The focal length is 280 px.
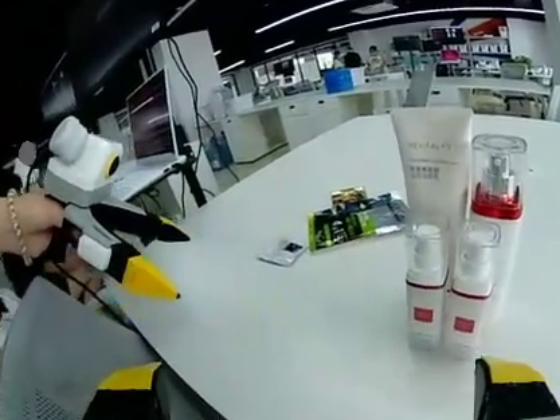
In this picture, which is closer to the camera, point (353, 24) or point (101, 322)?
point (101, 322)

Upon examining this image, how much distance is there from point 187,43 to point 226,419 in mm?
4966

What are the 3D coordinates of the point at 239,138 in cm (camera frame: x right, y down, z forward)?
(-55.5, -96.0, 371.7)

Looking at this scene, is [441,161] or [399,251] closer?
[441,161]

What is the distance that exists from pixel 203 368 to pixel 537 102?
3962mm

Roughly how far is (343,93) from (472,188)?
8.647 feet

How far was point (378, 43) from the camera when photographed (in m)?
4.696

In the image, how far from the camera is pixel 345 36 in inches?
191.81

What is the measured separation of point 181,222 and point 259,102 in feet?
12.163

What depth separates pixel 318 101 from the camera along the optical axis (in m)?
2.663

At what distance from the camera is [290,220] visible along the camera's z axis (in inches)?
19.32

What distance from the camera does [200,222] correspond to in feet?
2.048

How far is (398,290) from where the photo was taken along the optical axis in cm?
27.0

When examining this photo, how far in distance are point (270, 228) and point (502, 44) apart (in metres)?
5.823

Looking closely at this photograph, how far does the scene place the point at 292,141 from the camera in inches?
124.35

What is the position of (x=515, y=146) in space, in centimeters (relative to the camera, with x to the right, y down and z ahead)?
(14.3, -4.5, 12.9)

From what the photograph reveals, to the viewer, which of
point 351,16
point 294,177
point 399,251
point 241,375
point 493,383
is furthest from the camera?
point 351,16

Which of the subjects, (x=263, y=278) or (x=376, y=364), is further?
(x=263, y=278)

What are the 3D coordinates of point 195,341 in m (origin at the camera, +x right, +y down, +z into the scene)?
(-0.104, 0.150, 0.297)

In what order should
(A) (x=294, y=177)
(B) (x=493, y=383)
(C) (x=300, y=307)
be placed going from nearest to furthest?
(B) (x=493, y=383) → (C) (x=300, y=307) → (A) (x=294, y=177)

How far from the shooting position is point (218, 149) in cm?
397.7

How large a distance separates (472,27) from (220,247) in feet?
19.497

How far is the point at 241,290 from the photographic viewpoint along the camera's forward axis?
35.8cm
